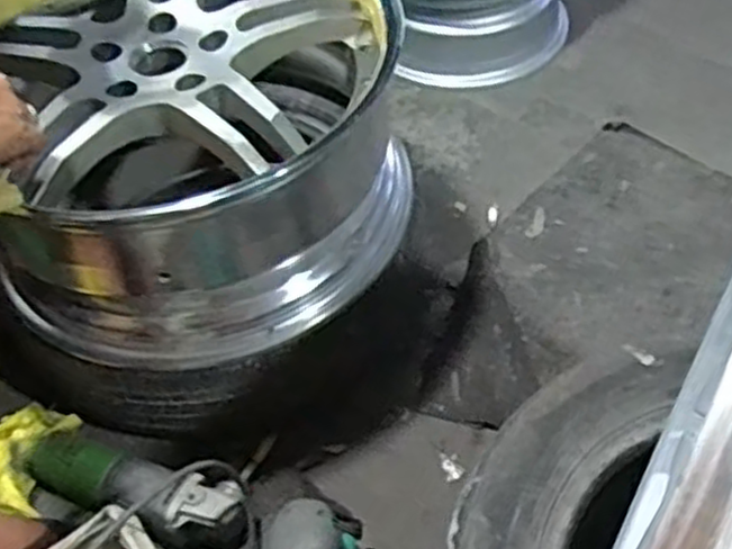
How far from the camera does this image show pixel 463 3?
1307mm

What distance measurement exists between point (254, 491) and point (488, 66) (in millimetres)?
799

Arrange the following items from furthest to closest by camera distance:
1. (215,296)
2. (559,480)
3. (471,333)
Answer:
(471,333)
(215,296)
(559,480)

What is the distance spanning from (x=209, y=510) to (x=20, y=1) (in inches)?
23.32

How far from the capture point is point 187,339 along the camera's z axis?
0.911 metres

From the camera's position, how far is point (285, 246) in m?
0.859

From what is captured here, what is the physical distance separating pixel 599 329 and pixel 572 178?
26.0 centimetres

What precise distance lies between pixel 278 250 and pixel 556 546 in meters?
0.383

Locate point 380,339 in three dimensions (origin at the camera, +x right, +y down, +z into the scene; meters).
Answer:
(0.018, 0.078, 1.030)

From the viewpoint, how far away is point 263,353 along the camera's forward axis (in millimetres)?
884

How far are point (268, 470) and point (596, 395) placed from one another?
382mm

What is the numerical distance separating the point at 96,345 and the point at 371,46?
1.417 feet

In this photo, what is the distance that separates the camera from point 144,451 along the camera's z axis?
932mm

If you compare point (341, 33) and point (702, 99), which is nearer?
point (341, 33)

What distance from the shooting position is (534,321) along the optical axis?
3.419ft

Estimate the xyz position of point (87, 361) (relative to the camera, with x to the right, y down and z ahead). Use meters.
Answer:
(-0.297, 0.094, 0.936)

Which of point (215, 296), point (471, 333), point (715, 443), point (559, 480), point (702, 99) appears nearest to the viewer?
point (715, 443)

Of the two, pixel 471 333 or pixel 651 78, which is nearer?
pixel 471 333

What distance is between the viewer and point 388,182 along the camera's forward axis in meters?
0.942

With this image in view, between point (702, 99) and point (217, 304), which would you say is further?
point (702, 99)

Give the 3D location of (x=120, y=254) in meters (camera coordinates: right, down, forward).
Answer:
(-0.238, -0.018, 0.856)

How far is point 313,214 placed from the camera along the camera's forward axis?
2.850 feet

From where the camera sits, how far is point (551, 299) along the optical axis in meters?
1.072
